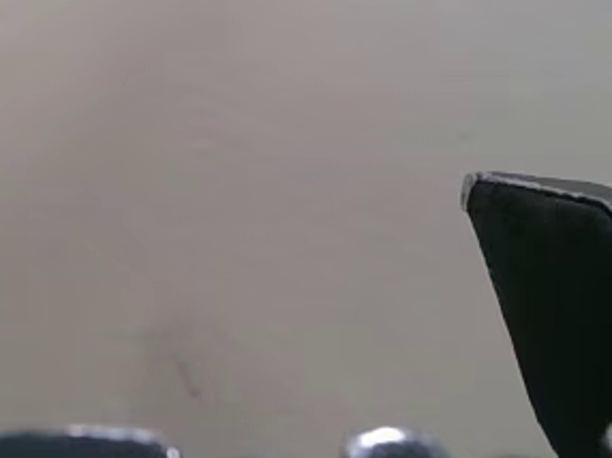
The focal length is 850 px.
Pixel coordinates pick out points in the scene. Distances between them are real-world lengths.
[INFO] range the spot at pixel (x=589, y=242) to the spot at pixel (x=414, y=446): 3 centimetres.
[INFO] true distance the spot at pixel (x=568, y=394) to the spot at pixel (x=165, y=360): 7 centimetres.
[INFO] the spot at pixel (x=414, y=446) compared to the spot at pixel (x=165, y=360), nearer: The spot at pixel (x=414, y=446).
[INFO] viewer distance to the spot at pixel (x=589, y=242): 8 centimetres.
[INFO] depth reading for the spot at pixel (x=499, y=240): 10 centimetres.
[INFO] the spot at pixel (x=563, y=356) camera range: 9 centimetres.
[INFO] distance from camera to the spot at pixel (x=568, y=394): 9 centimetres.
